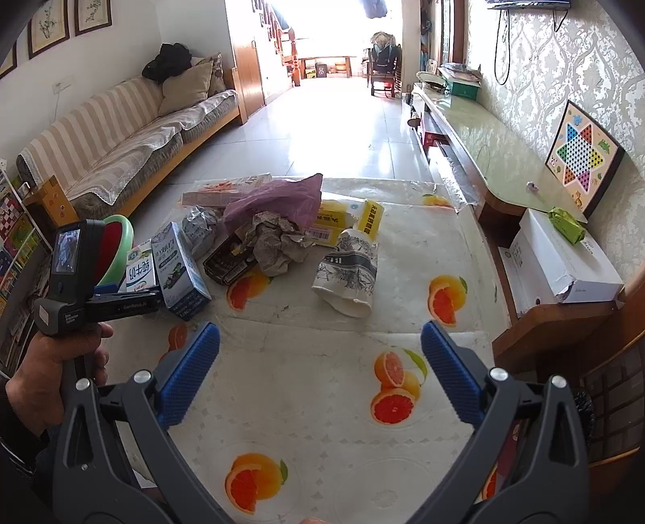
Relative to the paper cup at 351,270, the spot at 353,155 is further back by 117 cm.
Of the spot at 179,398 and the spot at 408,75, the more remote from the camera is the spot at 408,75.
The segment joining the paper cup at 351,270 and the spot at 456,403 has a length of 20 cm.
